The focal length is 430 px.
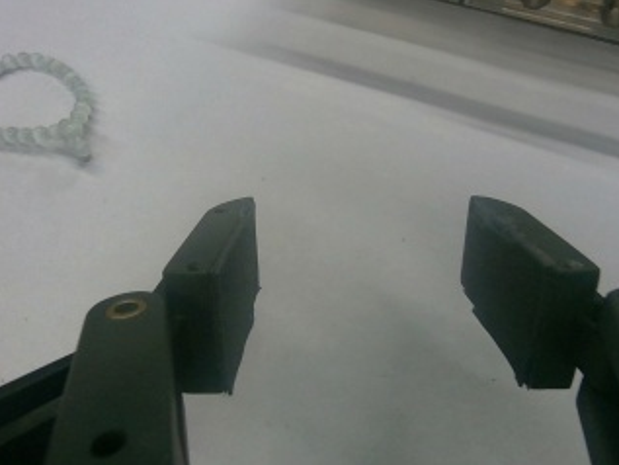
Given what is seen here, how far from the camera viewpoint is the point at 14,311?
0.127 meters

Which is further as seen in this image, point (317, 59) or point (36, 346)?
point (317, 59)

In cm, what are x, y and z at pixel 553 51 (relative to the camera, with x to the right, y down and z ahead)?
(11.6, -8.6, 19.5)

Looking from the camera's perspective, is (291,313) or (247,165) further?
(247,165)

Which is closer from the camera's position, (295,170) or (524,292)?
(524,292)

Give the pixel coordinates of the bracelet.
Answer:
(26, 104)

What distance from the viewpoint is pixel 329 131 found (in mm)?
166

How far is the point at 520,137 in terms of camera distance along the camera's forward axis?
16.4 centimetres

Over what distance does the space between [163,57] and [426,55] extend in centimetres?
11.9

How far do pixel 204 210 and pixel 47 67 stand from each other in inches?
4.21

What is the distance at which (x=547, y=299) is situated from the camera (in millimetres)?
70

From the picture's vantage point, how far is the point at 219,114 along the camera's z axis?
172 mm

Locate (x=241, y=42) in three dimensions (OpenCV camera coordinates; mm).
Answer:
(-31, -88, 198)

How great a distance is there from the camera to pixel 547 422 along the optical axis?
10.7cm

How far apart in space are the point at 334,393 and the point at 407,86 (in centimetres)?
13.0

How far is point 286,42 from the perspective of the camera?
198mm

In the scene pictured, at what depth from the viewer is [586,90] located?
7.05 inches
